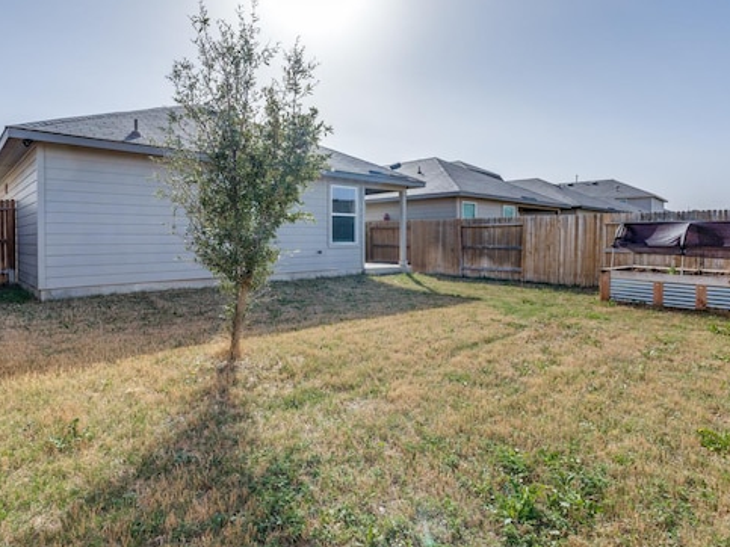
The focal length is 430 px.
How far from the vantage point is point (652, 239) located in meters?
8.64

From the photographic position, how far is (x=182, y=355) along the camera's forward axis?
4.86 metres

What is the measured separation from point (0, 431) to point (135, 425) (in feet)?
2.80

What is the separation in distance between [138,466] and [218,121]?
3149 mm

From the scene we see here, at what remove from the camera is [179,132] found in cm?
988

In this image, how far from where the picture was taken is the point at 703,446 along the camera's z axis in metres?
2.75

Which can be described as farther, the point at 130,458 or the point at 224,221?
the point at 224,221

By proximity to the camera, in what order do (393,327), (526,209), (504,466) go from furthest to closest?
(526,209), (393,327), (504,466)

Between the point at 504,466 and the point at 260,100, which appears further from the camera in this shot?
the point at 260,100

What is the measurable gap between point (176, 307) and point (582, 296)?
840cm

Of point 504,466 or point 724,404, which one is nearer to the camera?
point 504,466

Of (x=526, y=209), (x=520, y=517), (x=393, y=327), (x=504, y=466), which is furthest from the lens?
(x=526, y=209)

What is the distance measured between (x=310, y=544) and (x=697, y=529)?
70.8 inches

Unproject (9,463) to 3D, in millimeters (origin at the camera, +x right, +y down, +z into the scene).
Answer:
(-2109, 1127, 2635)

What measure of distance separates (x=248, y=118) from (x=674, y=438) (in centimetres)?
448

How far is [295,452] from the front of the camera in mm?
2761

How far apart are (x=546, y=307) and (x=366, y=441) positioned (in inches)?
243

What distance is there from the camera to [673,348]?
5168mm

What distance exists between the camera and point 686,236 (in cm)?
807

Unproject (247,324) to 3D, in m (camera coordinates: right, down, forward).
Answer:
(-1.77, 0.76, 6.53)

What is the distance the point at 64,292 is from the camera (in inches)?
316

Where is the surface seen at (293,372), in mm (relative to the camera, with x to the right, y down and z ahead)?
(-705, 990, 4330)

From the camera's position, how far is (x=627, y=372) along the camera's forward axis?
4267mm
